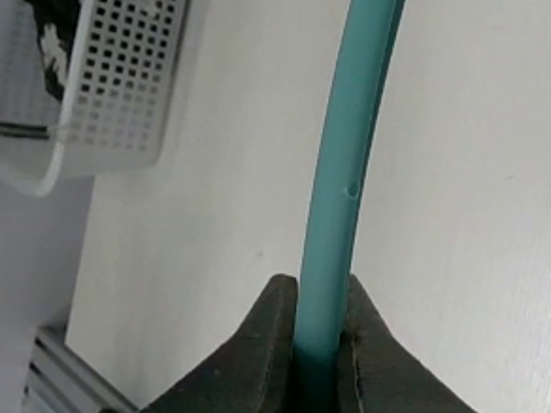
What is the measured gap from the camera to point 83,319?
0.781m

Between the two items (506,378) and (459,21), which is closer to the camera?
(506,378)

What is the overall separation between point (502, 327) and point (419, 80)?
0.153 m

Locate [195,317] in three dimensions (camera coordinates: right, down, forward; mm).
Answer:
(-63, 89, 605)

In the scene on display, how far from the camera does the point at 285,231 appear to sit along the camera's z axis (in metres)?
0.519

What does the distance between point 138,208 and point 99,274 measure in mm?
98

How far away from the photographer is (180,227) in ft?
2.105

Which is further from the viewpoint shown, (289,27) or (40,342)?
(40,342)

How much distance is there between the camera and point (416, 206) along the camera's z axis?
0.423m

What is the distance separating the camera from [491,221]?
0.378m

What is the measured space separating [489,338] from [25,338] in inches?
25.73

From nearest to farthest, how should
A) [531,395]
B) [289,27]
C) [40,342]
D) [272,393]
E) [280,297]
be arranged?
[272,393] < [280,297] < [531,395] < [289,27] < [40,342]

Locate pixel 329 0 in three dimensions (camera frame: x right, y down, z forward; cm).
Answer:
(3.8, -14.3, 50.9)

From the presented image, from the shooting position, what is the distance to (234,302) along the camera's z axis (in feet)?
1.844

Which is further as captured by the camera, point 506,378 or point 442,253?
point 442,253

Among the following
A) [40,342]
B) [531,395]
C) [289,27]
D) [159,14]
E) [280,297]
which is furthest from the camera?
[40,342]

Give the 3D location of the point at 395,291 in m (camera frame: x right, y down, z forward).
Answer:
(0.070, 0.049, 0.428)

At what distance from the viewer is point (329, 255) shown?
4.13 inches

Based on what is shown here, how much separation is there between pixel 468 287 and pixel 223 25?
33.9 centimetres

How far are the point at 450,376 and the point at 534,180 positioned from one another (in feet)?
0.374

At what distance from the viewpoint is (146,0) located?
628 mm

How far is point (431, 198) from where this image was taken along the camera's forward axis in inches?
16.30

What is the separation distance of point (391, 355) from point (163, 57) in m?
0.590
